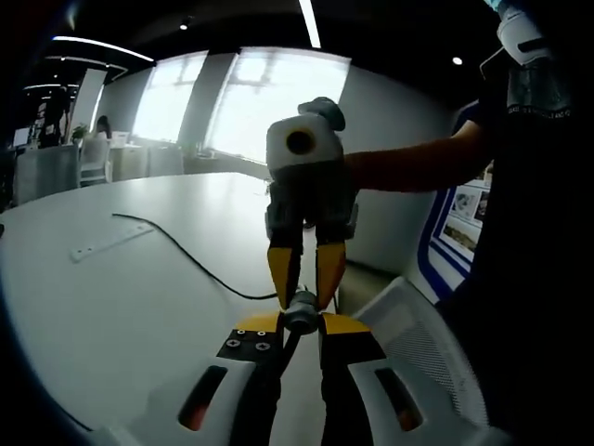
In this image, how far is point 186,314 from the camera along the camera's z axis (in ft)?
0.921

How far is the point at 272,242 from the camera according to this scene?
16.5cm

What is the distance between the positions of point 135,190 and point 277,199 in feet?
3.062

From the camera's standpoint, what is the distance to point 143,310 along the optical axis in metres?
0.236

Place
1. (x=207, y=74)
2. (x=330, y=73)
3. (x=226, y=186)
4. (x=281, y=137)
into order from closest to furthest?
(x=281, y=137) → (x=226, y=186) → (x=330, y=73) → (x=207, y=74)

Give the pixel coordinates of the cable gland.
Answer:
[301, 315]

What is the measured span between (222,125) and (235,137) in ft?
1.138

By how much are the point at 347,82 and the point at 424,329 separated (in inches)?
106.86

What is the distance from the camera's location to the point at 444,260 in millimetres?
1496

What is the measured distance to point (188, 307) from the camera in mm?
299

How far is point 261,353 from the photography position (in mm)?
69

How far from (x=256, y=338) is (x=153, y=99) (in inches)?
203.49

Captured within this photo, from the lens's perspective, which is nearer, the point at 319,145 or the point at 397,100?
the point at 319,145

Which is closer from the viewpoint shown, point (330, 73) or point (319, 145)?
point (319, 145)

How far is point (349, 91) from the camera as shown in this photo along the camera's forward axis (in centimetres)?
203.7

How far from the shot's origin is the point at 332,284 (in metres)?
0.131

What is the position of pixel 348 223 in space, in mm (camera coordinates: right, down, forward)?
(40, -1, 161)

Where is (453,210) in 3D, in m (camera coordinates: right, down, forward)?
(1.539, -0.143, 1.536)
